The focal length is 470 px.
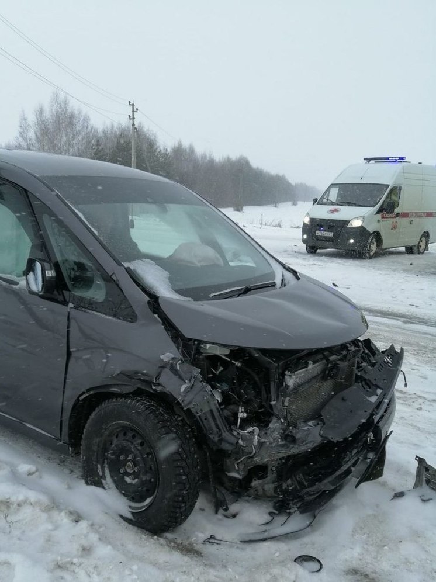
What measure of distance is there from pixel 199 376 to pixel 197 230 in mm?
1556

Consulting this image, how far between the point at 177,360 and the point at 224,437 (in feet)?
1.37

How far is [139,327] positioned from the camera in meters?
2.33

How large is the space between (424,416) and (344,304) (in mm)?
1499

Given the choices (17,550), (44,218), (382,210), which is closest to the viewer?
(17,550)

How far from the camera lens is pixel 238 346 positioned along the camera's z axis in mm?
2271

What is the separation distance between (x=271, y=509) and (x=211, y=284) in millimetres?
1334

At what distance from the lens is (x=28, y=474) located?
2771 millimetres

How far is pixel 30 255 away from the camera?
269 cm

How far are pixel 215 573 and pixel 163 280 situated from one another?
1.48m

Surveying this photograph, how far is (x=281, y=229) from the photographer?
2628 cm

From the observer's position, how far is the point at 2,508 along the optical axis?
7.95 feet

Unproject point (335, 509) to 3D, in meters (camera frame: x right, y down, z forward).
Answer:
(0.68, 1.27, 2.74)

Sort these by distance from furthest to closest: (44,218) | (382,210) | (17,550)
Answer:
(382,210) > (44,218) > (17,550)

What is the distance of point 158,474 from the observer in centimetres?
230

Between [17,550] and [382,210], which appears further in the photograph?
[382,210]

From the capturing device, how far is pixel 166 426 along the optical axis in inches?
89.2

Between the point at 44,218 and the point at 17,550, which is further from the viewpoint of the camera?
the point at 44,218

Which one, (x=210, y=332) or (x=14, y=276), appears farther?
(x=14, y=276)

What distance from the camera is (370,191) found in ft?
43.9

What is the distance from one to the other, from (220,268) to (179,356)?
98 centimetres

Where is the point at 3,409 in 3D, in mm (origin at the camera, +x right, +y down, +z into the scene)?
(-1302, 717, 2859)

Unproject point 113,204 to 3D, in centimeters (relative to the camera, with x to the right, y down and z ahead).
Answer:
(-66, -55, 297)
